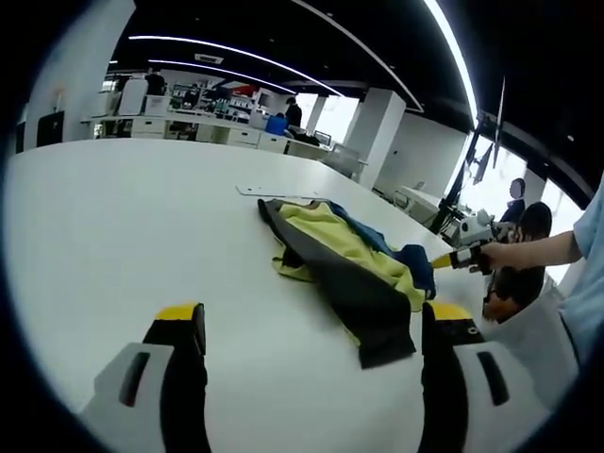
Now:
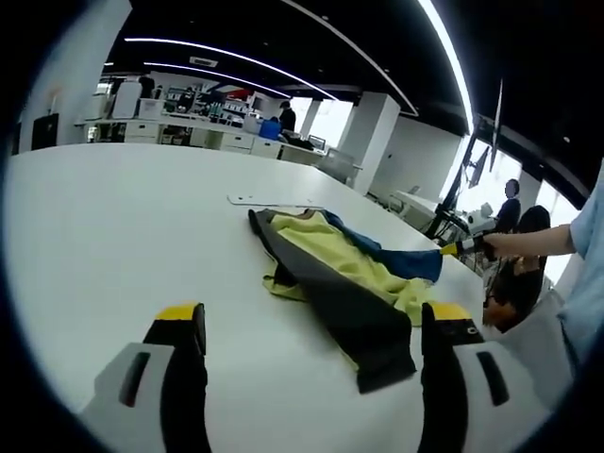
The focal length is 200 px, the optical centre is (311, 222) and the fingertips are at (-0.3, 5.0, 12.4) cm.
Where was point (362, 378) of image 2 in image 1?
[363, 354]
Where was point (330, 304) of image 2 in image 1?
[335, 284]
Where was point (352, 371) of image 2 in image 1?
[354, 346]
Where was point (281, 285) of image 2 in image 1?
[289, 267]
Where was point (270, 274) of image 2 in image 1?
[279, 256]
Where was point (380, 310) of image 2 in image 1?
[382, 290]
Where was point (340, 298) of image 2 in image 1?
[344, 279]
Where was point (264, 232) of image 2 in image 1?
[273, 219]
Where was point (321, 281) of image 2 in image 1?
[327, 263]
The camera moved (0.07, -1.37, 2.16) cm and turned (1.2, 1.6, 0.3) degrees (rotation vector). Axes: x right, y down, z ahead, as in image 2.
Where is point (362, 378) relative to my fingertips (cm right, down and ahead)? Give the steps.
Same point in image 1: (363, 354)
Lens distortion: too large to triangulate
Estimated depth ≈ 15.6 cm
Right of the camera ≈ 5.4 cm
Down from the camera ≈ 16.3 cm
Offset = (right, down, depth) - fingertips = (5.4, 16.3, 15.6) - (-0.3, 5.0, 12.4) = (5.7, 11.3, 3.2) cm
Is that point where the fingertips would close? no
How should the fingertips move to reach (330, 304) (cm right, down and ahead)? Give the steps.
Same point in image 1: (335, 284)
Lens distortion: too large to triangulate
Estimated depth ≈ 21.2 cm
Right of the camera ≈ 2.2 cm
Down from the camera ≈ 9.3 cm
Offset = (right, down, depth) - fingertips = (2.2, 9.3, 21.2) - (-0.3, 5.0, 12.4) = (2.5, 4.3, 8.8) cm
Is that point where the fingertips would close? no
